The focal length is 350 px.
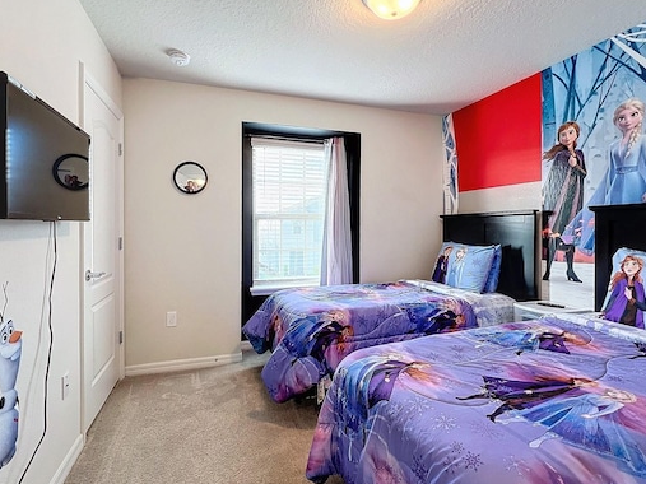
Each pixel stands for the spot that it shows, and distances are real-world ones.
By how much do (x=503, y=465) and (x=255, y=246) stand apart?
9.98 feet

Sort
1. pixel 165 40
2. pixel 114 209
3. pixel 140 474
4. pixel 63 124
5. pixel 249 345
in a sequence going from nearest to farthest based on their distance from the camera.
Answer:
pixel 63 124
pixel 140 474
pixel 165 40
pixel 114 209
pixel 249 345

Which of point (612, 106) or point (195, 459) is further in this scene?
point (612, 106)

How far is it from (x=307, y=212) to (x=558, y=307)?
2.40 metres

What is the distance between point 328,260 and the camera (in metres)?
3.68

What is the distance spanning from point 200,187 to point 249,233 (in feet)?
2.23

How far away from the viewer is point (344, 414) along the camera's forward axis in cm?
148

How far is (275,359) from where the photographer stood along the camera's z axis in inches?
92.5

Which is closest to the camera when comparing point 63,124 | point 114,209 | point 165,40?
point 63,124

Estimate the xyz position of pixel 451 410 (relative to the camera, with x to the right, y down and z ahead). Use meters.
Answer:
(0.39, 0.51, 1.07)

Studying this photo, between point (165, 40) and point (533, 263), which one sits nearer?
point (165, 40)

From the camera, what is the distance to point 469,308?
8.71ft

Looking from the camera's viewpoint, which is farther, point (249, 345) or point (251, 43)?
point (249, 345)

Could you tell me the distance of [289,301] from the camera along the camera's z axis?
270 centimetres

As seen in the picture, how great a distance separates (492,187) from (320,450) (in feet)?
9.49

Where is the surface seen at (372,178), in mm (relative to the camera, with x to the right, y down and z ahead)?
(534, -687, 3738)

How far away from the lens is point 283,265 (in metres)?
3.77

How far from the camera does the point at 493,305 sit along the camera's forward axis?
108 inches

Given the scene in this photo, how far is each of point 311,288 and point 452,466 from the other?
2257 millimetres

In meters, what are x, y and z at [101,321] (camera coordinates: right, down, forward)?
(-1.53, 0.55, 2.39)

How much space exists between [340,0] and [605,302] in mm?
2302

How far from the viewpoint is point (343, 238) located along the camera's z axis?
12.1 ft

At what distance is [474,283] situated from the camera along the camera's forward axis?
301 centimetres
